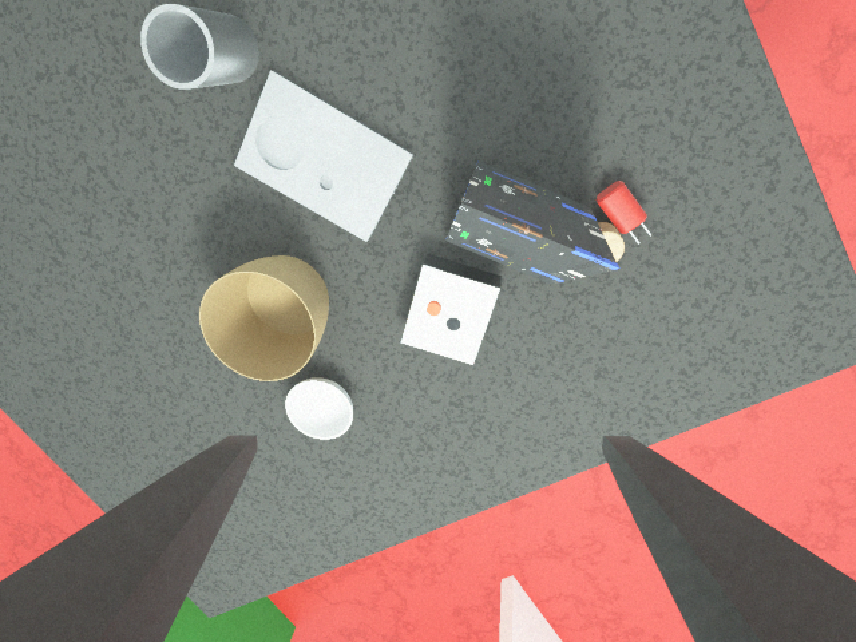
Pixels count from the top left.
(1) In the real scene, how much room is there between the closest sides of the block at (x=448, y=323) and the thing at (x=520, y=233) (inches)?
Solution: 0.5 inches
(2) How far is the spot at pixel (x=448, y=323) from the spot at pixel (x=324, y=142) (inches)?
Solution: 8.7 inches
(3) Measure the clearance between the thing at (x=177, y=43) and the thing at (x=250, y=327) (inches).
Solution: 6.4 inches
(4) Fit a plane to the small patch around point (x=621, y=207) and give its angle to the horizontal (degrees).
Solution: 0°
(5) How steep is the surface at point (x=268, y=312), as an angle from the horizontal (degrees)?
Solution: 0°
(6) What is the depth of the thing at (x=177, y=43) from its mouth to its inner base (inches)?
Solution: 3.5 inches
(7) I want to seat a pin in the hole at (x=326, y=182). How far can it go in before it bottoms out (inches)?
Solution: 0.3 inches
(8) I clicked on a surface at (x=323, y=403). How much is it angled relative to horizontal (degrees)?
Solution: 0°
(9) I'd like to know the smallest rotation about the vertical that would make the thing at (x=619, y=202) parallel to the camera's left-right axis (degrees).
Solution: 49°
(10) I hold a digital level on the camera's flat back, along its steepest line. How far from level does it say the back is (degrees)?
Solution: 26°
